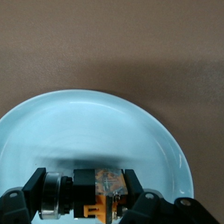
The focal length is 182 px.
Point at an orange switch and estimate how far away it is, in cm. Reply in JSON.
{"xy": [100, 191], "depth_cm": 13.0}
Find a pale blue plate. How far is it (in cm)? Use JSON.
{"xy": [86, 126], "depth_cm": 14.9}
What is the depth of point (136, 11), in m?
0.14
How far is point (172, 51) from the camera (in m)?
0.14
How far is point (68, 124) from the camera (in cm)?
15.1
